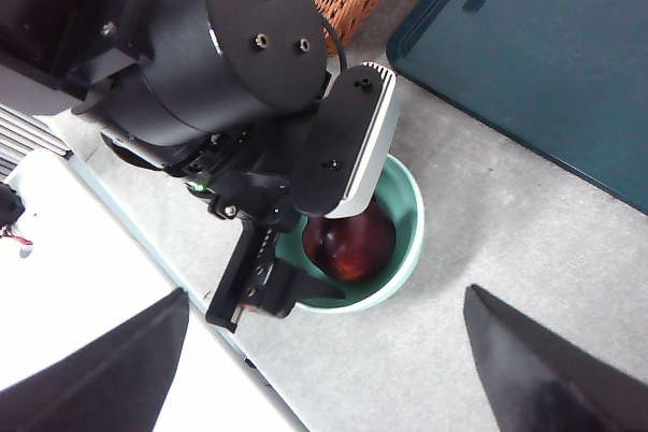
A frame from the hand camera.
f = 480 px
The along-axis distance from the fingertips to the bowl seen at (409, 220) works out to 18.2 cm.
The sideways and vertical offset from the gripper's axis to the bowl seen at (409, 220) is 5.4 cm to the right and 6.3 cm down.
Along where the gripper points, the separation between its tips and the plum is 16.8 cm.
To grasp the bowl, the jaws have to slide right.
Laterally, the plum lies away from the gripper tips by 1.4 cm to the right.
